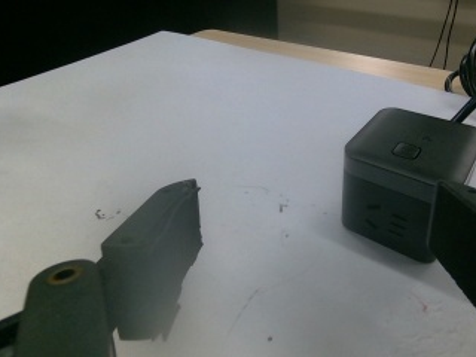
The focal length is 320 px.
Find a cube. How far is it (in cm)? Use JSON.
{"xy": [411, 179], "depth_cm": 15.0}
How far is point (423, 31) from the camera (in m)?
1.301
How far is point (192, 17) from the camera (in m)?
1.007
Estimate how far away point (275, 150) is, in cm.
26.9
